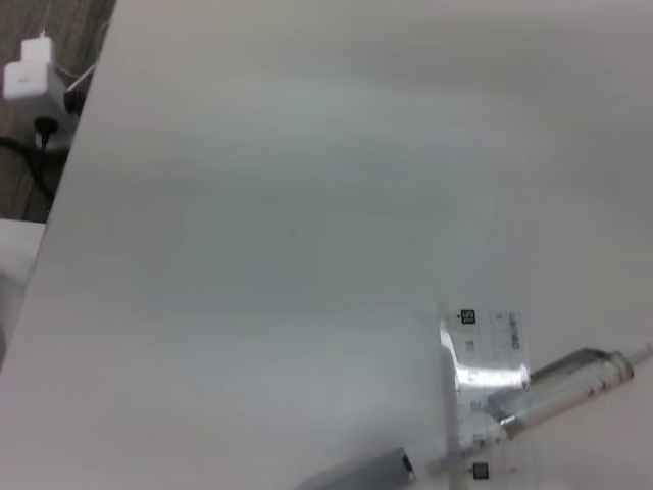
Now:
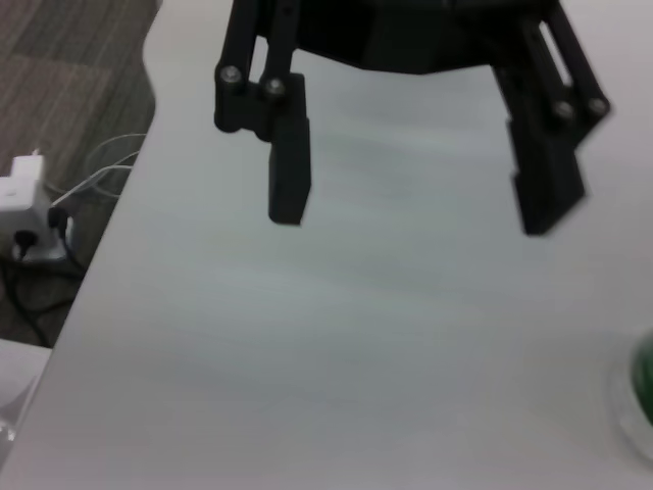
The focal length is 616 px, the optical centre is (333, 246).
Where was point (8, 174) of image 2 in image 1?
[18, 59]
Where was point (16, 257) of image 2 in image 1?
[39, 145]
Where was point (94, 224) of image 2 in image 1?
hidden
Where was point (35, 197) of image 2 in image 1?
[48, 81]
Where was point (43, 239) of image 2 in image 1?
[63, 125]
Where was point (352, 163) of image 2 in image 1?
out of view
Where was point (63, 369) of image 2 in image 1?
[79, 196]
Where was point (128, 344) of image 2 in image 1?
[143, 169]
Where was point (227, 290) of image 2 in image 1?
[243, 108]
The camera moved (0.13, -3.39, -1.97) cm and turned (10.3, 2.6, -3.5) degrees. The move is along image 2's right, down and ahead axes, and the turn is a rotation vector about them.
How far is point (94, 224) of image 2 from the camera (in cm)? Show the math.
Match in image 1: hidden, so can't triangulate
Estimated depth ≈ 122.6 cm
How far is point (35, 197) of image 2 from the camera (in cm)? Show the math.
Match in image 1: (48, 81)
Lens distortion: small
With the camera's turn undone = (48, 81) rotated by (-10.3, -2.6, 3.5) degrees = (31, 176)
Disparity in y = 176 - 197 = -21 px
Pixels from centre = 176 - 246 = -70 px
Depth = (focal length * move down - pixels from centre * move ahead) / disparity = (616 * (-3.39) - (-70) * (-1.97)) / (-21) = (-2088.24 - 137.9) / (-21) = -2226.14 / (-21) = 106.0 cm
